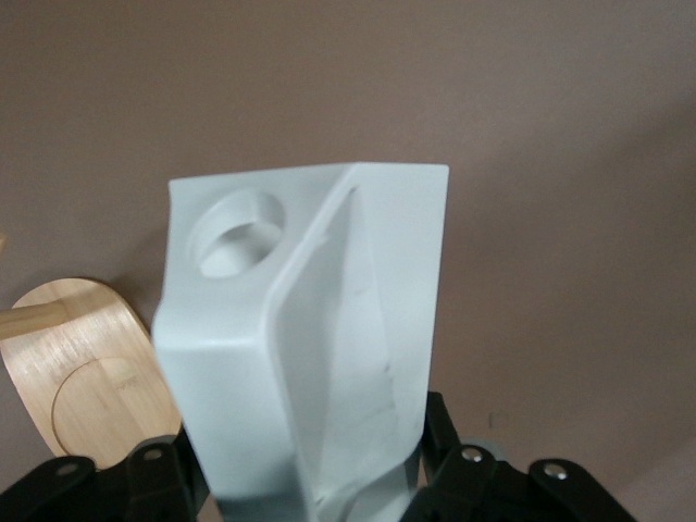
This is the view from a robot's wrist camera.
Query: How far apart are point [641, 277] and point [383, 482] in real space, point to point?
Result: About 0.542 m.
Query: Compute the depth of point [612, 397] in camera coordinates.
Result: About 0.531 m.
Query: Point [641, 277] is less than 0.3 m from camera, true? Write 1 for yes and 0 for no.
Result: 0
